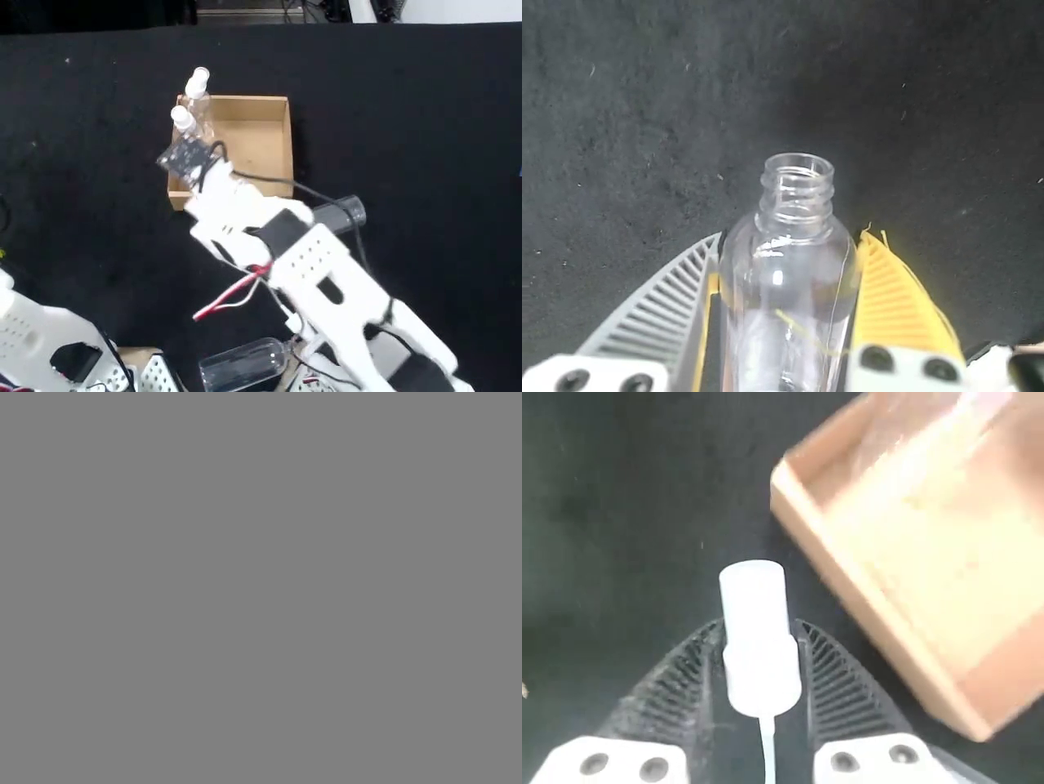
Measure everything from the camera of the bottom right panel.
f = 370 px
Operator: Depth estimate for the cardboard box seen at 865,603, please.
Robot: The camera is 18 cm from the cardboard box seen at 865,603.
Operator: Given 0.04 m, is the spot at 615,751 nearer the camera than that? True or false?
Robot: False
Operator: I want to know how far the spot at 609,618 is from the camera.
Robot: I'd estimate 22 cm.
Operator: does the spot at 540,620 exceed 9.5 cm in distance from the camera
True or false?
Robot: True
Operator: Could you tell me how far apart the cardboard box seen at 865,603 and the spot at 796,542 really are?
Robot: Looks like 6 cm.
